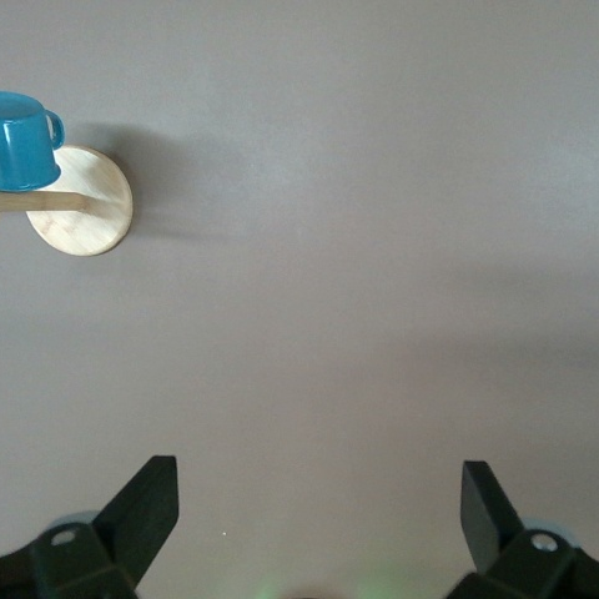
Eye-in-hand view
The end effector points straight at the blue cup at (13, 136) after shifting 289 mm to the left and 188 mm up.
The camera sees the blue cup at (13, 136) at a depth of 425 mm.
